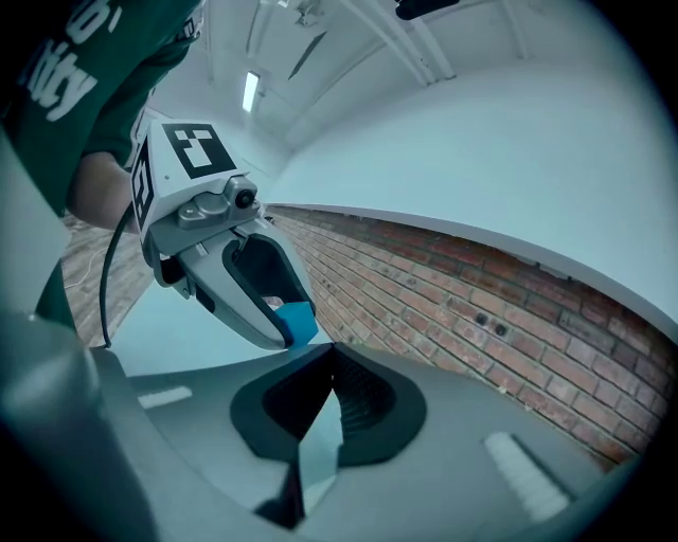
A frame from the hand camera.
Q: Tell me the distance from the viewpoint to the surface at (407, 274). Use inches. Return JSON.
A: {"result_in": 26.1}
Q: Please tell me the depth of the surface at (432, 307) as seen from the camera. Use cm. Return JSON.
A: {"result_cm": 53.9}
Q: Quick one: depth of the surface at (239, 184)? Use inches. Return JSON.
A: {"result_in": 4.3}
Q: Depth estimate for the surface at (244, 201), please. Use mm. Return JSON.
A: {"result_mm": 120}
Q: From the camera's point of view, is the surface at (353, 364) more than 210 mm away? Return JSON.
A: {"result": false}
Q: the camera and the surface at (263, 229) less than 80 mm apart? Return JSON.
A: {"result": false}
